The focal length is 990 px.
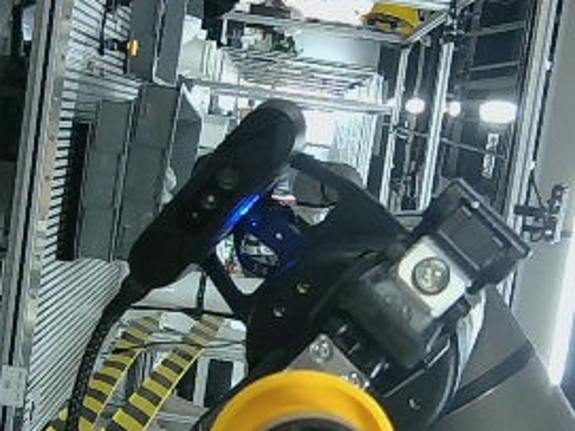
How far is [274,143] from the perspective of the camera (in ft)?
1.107

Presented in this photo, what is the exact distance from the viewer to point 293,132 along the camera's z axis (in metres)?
0.342

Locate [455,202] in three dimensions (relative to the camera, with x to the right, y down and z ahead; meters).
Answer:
(0.044, -0.003, 0.264)

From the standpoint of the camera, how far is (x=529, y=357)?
0.433 meters

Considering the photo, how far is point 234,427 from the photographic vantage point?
0.209 m

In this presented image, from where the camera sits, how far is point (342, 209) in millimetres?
313

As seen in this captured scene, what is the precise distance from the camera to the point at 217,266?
36.3 cm

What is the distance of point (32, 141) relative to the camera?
180.8 cm

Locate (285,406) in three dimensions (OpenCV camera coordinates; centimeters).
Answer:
(0.0, 4.0, 20.6)

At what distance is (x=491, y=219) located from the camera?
269 millimetres

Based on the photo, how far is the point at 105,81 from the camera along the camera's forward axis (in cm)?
222.4

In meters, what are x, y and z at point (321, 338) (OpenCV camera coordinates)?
(0.009, 0.032, 0.262)
